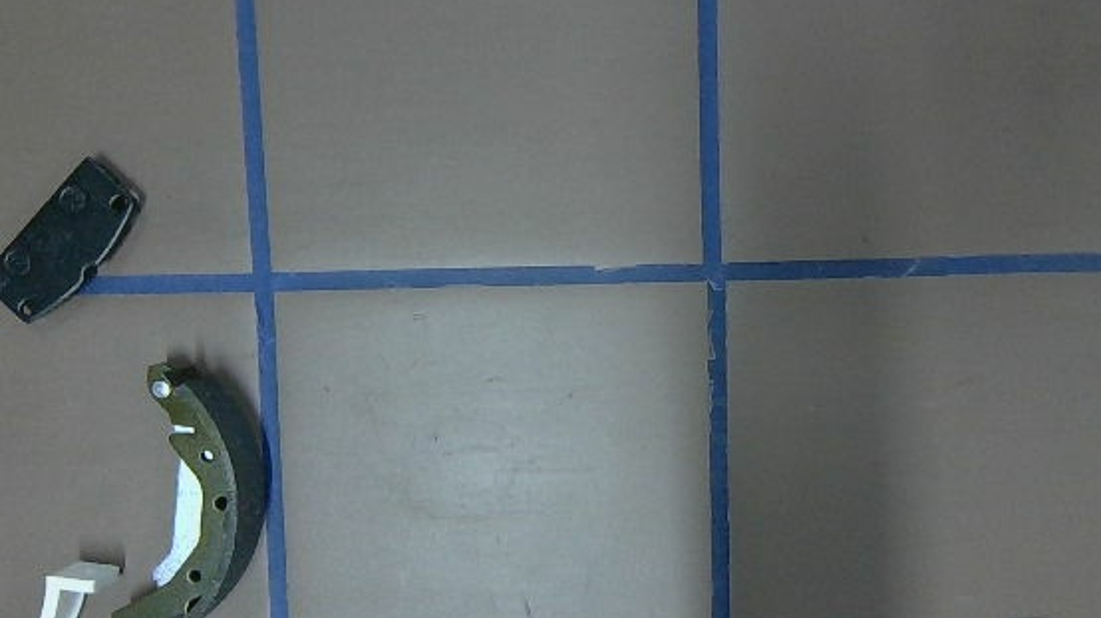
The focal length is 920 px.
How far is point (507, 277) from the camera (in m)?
0.486
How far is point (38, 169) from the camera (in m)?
0.484
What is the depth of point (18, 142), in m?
0.483
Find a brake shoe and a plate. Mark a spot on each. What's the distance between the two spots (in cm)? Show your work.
Brake shoe: pixel (197, 507), depth ≈ 48.4 cm
Plate: pixel (70, 235), depth ≈ 47.6 cm
Gap in the image plane ≈ 15.5 cm
Depth gap = 48.4 - 47.6 = 0.8 cm
Distance = √(gap in the image plane² + depth gap²) = √(15.5² + 0.8²) = 15.5 cm
